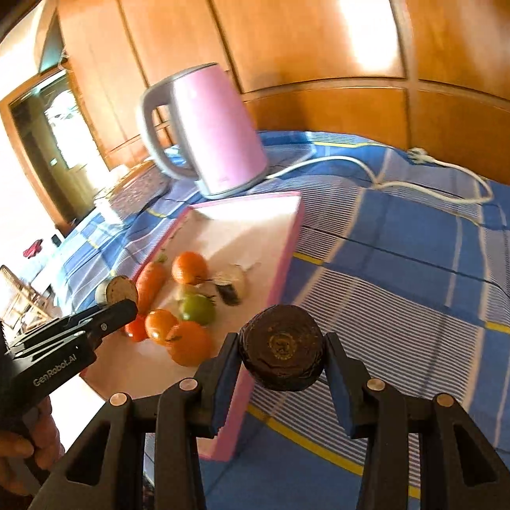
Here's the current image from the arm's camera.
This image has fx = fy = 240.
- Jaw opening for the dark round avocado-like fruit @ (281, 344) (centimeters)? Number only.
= 4
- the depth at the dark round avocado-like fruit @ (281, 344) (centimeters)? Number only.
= 10
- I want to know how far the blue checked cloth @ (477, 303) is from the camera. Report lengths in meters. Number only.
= 0.17
